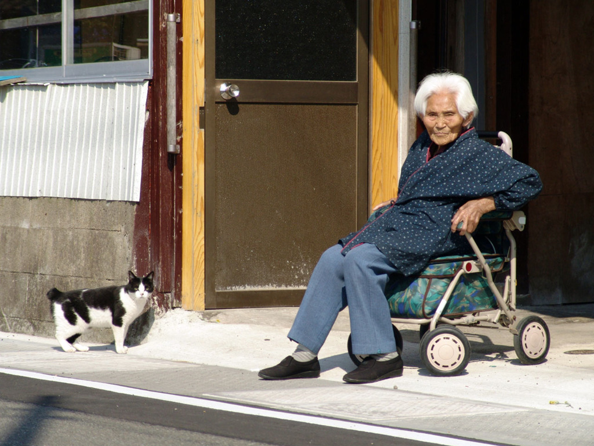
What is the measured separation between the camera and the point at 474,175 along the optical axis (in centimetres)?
934

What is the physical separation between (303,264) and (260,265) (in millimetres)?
383

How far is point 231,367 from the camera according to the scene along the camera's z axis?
10.4 meters

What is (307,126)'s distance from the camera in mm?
13000

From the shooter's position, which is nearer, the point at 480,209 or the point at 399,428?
the point at 399,428

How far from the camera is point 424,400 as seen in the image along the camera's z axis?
8.43 metres

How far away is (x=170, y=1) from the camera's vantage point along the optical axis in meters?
12.4

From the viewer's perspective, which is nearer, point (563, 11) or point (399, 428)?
point (399, 428)

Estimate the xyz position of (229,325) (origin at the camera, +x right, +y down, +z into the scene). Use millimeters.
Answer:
(-485, 736, 12117)

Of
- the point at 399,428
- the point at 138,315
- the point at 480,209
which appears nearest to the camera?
the point at 399,428

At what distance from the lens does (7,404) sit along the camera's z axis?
8531mm

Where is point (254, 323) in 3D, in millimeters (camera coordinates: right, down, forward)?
(-309, 726, 12242)

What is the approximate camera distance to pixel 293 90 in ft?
42.3

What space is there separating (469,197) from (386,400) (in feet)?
4.66

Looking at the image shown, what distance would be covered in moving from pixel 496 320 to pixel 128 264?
4074 mm

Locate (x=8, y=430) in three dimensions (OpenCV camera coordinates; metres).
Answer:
(-1.29, 0.92, 7.54)

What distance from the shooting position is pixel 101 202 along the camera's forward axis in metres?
13.4

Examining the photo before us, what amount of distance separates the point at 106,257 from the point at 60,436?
594cm

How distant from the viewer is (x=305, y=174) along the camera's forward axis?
13.0 m

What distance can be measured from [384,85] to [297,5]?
3.28ft

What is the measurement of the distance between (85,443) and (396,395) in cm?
208

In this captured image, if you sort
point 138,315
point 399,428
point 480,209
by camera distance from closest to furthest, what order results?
point 399,428, point 480,209, point 138,315

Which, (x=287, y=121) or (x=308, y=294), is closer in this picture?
(x=308, y=294)
